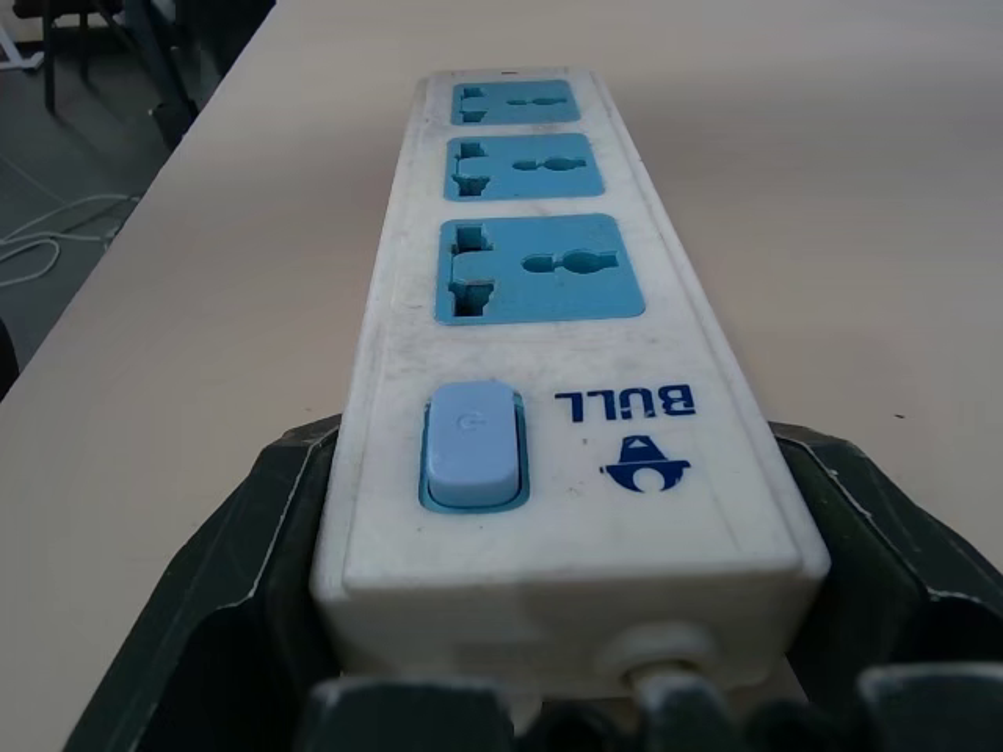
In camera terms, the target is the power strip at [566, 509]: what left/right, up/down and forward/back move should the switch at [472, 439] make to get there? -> 10 millimeters right, then 7 millimeters down, then 4 millimeters back.
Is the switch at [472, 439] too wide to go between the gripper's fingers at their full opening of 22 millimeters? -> No.
